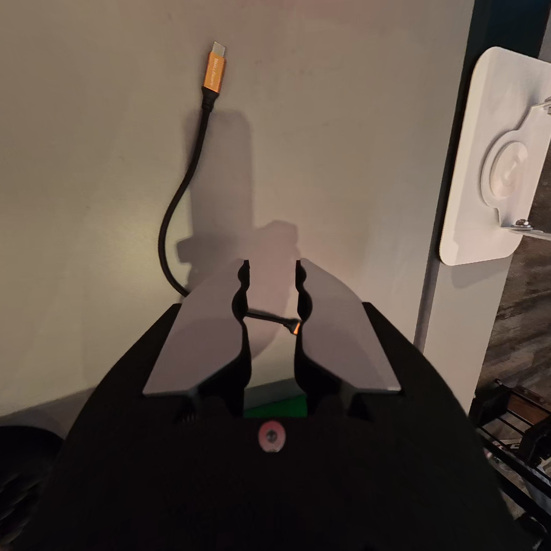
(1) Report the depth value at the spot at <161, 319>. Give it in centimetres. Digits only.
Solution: 8.6
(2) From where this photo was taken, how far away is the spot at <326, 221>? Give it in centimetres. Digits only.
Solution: 22.2
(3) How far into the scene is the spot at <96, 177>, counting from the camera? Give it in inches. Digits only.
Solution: 6.1
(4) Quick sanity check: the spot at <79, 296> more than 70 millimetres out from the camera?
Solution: yes
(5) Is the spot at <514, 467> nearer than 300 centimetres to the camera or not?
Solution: yes
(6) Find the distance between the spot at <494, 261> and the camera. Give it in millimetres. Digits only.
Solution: 334
